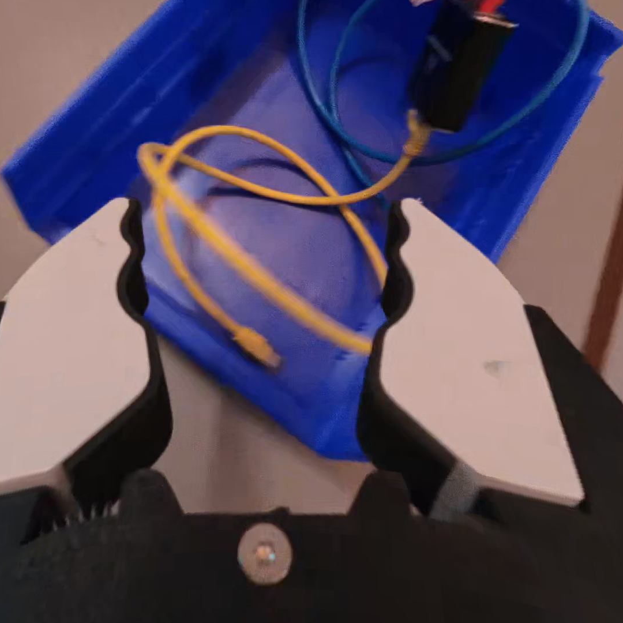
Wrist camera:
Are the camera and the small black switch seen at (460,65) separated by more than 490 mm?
no
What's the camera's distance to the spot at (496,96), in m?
0.342 m
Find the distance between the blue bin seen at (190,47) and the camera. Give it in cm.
25.0 cm
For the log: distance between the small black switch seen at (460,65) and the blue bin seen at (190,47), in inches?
6.1 in
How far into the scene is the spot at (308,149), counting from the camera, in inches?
12.9 in
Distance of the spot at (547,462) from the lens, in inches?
2.8 in
